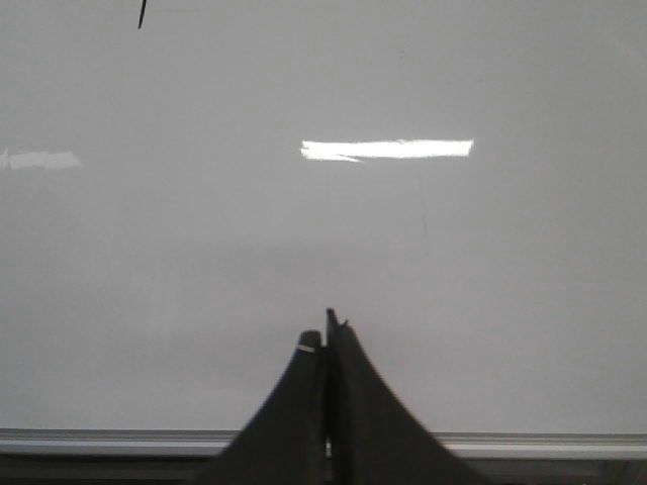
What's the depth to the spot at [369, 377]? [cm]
8.9 cm or so.
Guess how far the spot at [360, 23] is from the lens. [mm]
I'd estimate 343 mm.
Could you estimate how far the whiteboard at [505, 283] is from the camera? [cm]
Looks like 35.2 cm.
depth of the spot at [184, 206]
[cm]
Roughly 35.7 cm from the viewpoint.
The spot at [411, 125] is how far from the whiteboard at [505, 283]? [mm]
roughly 129 mm
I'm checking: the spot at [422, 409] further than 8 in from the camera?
Yes.
